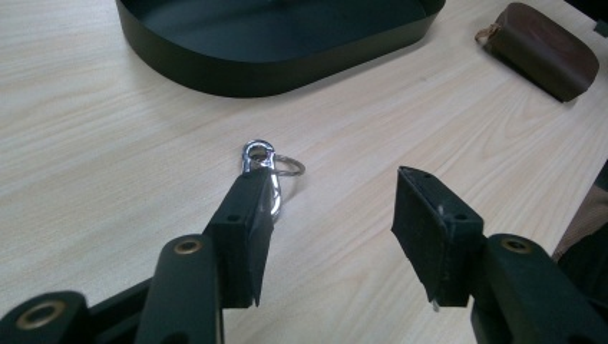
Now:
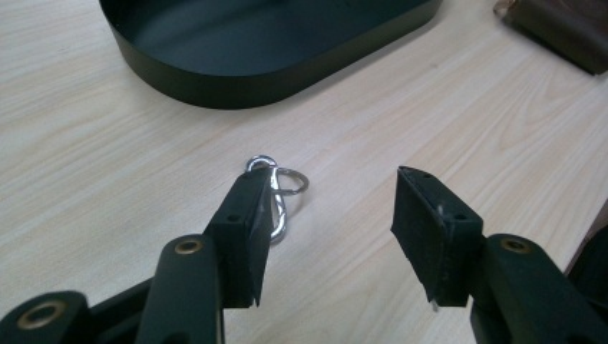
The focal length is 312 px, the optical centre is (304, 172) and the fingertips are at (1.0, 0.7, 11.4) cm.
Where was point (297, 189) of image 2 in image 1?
[292, 173]
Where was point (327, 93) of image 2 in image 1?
[324, 93]
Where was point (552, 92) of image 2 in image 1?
[528, 113]
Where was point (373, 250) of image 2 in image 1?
[364, 238]
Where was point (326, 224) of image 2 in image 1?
[319, 211]
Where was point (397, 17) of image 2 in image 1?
[391, 30]
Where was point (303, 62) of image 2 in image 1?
[304, 57]
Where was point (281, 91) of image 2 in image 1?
[280, 84]
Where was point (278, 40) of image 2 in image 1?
[279, 40]
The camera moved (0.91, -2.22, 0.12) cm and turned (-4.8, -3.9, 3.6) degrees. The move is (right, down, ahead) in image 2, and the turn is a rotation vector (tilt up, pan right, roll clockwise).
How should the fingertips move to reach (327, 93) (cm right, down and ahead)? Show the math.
In image 1: (324, 93)
Lens distortion: small
Corrected for the turn = (324, 93) rotated by (4.8, 3.9, -3.6) degrees = (340, 62)
Parallax in y = 62 - 93 = -31 px
Pixels from centre = 62 - 172 = -110 px
Depth = (focal length × move down - pixels from centre × move ahead) / parallax = (312 × (-2.22) - (-110) × 0.12) / (-31) = (-692.64 - (-13.2)) / (-31) = -679.44 / (-31) = 21.9 cm
Right of the camera = (x - centre x) × depth / focal length = (327 - 304) × 21.9 / 312 = 1.6 cm
Down from the camera = (y - centre y) × depth / focal length = (93 - 172) × 21.9 / 312 = -5.5 cm
Offset = (right, down, depth) - fingertips = (1.6, -5.5, 21.9) - (1.0, 0.7, 11.4) = (0.6, -6.2, 10.5) cm
Between the fingers? no
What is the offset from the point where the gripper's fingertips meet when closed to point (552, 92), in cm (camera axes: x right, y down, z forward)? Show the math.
In image 1: (528, 113)
Lens distortion: small
Corrected for the turn = (528, 113) rotated by (4.8, 3.9, -3.6) degrees = (562, 66)
Parallax in y = 66 - 92 = -26 px
Pixels from centre = 66 - 172 = -106 px
Depth = (focal length × move down - pixels from centre × move ahead) / parallax = (312 × (-2.22) - (-106) × 0.12) / (-26) = (-692.64 - (-12.72)) / (-26) = -679.92 / (-26) = 26.2 cm
Right of the camera ≈ 21.1 cm
Down from the camera ≈ -6.8 cm
Offset = (right, down, depth) - fingertips = (21.1, -6.8, 26.2) - (1.0, 0.7, 11.4) = (20.1, -7.5, 14.8) cm
Between the fingers? no
